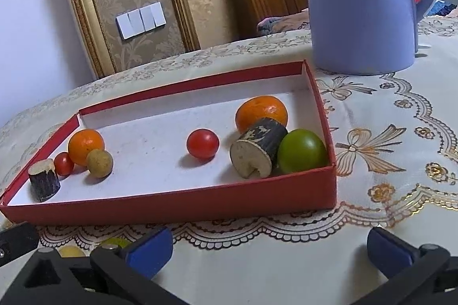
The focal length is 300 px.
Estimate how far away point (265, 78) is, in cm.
32.6
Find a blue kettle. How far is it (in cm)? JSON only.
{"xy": [365, 13], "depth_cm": 31.6}
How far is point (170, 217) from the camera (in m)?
0.19
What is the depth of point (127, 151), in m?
0.30
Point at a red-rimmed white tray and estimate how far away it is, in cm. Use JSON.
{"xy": [155, 182], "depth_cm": 24.0}
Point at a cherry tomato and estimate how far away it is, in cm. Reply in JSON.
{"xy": [201, 144], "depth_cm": 23.9}
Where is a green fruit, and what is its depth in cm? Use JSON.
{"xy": [301, 151], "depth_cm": 19.3}
